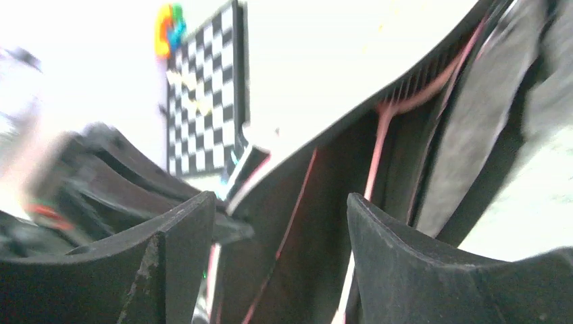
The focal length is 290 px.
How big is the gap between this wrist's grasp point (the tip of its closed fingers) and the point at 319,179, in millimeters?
188

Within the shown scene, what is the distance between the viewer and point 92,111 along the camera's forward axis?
66.8 cm

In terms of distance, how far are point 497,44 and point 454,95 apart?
2.05 inches

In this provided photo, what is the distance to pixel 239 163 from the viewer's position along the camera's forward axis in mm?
409

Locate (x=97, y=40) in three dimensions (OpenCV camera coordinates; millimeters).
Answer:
(-456, -281, 681)

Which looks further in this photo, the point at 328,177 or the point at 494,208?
the point at 328,177

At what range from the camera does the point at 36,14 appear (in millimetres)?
606

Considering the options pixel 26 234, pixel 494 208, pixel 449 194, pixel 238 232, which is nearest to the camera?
pixel 26 234

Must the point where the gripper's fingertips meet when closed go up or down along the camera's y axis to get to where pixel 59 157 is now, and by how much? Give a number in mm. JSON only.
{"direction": "up", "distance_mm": 20}

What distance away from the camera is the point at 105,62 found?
689 mm

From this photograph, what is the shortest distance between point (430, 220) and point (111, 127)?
11.14 inches

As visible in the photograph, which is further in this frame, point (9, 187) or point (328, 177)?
point (328, 177)

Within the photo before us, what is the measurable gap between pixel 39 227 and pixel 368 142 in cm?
28.1

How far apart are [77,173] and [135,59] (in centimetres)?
70.0

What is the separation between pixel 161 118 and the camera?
77.5cm

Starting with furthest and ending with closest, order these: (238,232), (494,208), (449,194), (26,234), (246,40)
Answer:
(246,40) > (449,194) > (494,208) > (238,232) > (26,234)

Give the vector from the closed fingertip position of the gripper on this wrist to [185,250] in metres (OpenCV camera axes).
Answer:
(-0.033, 0.014, -0.044)

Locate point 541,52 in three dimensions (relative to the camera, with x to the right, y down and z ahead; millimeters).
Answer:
(197, -86, 229)

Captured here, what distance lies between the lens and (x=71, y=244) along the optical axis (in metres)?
0.162

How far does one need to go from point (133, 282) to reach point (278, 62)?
43.2 centimetres

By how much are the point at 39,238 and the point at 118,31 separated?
723mm

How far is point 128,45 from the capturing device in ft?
2.382

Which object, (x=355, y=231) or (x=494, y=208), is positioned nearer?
(x=355, y=231)

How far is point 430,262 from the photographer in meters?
0.061

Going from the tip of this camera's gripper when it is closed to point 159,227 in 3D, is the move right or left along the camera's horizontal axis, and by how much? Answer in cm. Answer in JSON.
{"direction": "left", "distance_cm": 3.7}

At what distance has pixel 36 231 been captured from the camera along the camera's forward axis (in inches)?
6.03

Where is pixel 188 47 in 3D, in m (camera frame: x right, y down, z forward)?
(-0.233, -0.255, 0.657)
